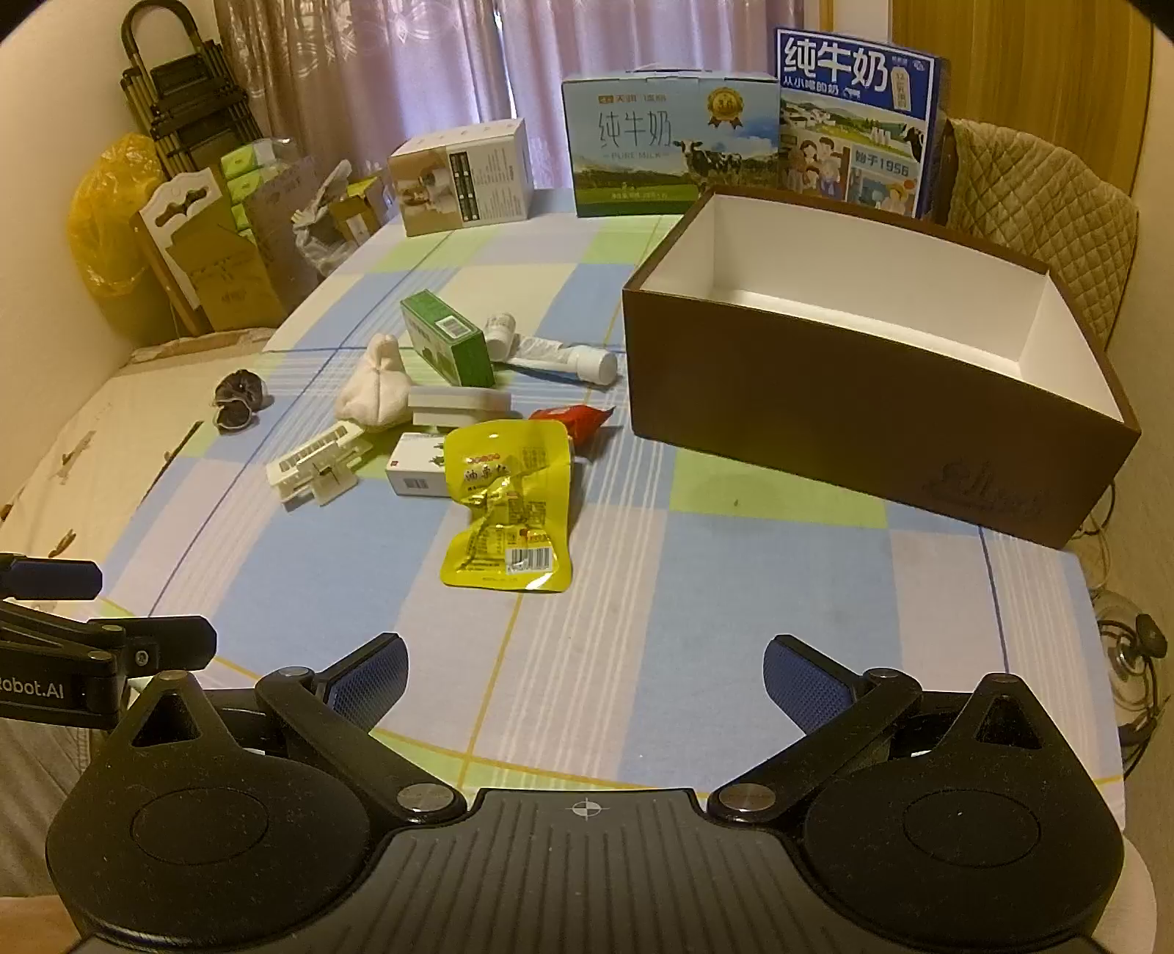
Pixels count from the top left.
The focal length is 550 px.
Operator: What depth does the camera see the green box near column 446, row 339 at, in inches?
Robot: 16.3 in from the camera.
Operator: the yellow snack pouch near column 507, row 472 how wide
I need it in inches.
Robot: 2.6 in wide.
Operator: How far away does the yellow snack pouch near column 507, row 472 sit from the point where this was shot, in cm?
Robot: It's roughly 33.7 cm from the lens.
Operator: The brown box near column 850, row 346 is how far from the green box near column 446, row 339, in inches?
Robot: Approximately 11.8 in.
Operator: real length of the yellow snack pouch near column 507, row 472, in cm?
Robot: 10.5 cm.
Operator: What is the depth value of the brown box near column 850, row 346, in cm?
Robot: About 26.9 cm from the camera.
